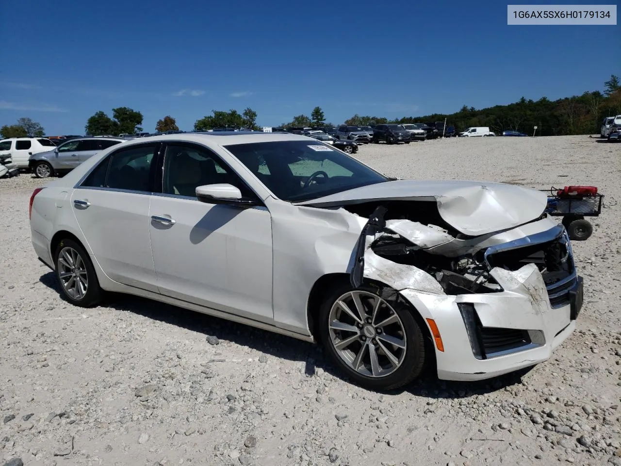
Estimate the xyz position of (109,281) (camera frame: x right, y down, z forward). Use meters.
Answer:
(-1.90, 0.46, 4.80)

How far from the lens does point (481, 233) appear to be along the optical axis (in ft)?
10.4

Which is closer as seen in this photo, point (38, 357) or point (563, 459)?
point (563, 459)

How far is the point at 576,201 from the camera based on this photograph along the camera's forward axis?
5.45 meters

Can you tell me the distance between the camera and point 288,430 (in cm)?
307

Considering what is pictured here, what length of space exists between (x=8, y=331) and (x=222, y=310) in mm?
2289

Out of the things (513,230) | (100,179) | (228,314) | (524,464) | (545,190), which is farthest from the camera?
(545,190)

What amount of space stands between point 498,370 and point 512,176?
13.9 metres

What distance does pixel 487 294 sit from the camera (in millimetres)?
2967

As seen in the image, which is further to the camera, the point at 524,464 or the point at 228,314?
the point at 228,314

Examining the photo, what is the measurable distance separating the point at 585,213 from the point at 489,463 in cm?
372

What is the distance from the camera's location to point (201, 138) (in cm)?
432

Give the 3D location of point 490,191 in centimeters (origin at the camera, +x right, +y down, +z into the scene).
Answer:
(126, -29, 354)

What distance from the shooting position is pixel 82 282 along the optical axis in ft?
16.8

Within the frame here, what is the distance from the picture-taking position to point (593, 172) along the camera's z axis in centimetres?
1562

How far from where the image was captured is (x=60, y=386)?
12.2ft

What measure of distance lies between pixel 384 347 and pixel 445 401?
20.6 inches

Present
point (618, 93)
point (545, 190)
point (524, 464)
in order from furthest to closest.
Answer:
1. point (618, 93)
2. point (545, 190)
3. point (524, 464)

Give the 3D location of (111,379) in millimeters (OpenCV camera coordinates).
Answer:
(-1486, 1094, 3783)

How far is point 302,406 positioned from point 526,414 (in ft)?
4.55

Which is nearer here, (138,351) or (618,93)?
(138,351)

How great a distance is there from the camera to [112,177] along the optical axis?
4.83m

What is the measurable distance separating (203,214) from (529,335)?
247 centimetres
